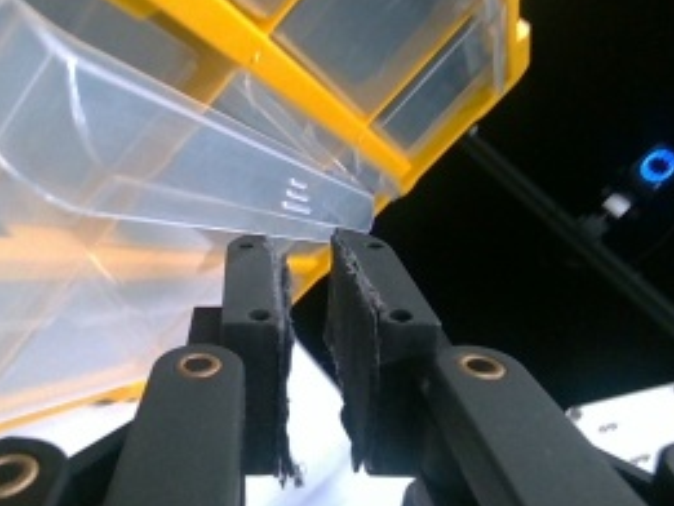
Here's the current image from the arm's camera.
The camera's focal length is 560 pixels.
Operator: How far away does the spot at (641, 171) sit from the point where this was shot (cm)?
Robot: Approx. 134.1 centimetres.
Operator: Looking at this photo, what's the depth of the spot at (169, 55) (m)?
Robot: Approx. 0.155 metres.
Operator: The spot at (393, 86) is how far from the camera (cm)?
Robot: Approx. 28.3 centimetres.
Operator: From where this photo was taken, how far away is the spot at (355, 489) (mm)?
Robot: Approx. 461 millimetres.
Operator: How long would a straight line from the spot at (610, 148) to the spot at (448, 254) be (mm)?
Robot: Approx. 431 millimetres.
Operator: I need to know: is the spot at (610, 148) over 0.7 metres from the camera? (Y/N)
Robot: Y.
